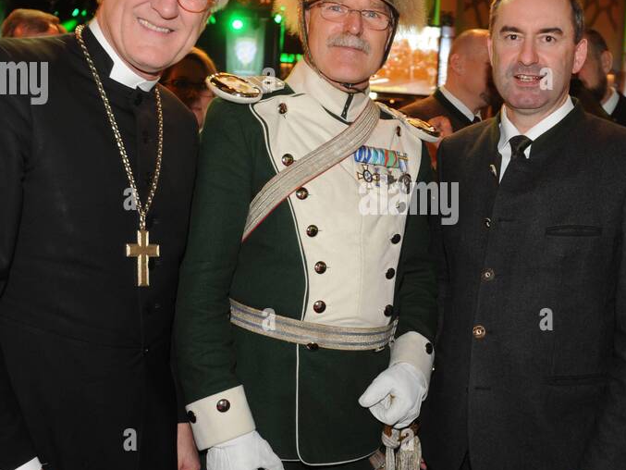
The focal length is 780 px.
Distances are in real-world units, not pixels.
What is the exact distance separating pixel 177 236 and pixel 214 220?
0.29 ft

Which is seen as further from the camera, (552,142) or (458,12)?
(458,12)

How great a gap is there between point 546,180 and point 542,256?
20cm

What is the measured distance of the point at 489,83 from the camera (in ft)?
13.9

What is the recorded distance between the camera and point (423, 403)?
210cm

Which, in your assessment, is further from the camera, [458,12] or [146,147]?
[458,12]

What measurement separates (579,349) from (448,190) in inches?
22.0

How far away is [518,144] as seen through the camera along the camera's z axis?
1.98 meters

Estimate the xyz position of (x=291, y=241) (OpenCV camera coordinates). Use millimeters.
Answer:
(-47, 17, 1857)

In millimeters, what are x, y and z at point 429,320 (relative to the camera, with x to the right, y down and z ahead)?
(307, 225, 2016)

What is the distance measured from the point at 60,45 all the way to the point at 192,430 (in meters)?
0.89

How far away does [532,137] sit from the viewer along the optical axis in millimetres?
1984

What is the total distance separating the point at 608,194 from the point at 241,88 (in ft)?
3.08

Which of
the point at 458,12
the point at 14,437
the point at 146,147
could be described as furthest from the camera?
the point at 458,12

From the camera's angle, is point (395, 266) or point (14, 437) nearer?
point (14, 437)

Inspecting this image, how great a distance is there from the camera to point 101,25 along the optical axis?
176 centimetres

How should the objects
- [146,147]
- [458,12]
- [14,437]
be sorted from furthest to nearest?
[458,12] → [146,147] → [14,437]

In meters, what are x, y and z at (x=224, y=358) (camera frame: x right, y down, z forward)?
(-0.20, 0.28, 1.78)

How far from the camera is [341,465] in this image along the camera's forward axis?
1.96 meters

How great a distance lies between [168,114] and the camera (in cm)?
189

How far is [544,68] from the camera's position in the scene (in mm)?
1950

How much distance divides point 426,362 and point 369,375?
0.15 m

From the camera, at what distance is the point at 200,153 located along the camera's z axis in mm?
1929
